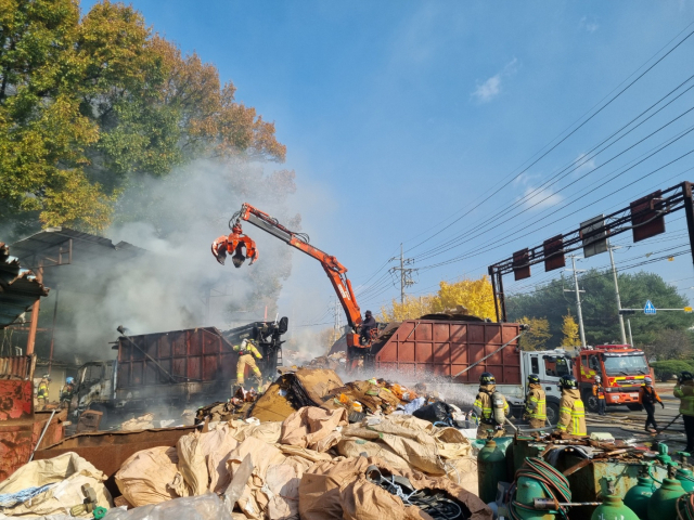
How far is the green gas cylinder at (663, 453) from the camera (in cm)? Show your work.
Opposite edges: (659, 442), (665, 465)
Physical span ≈ 14.7 cm
Span in the image = √((665 − 659)² + (465 − 442)²) = 24 px
Focal length ≈ 460 px
Distance = focal length × physical span / span in the image = 460 × 14.7 / 24 = 281.8 cm
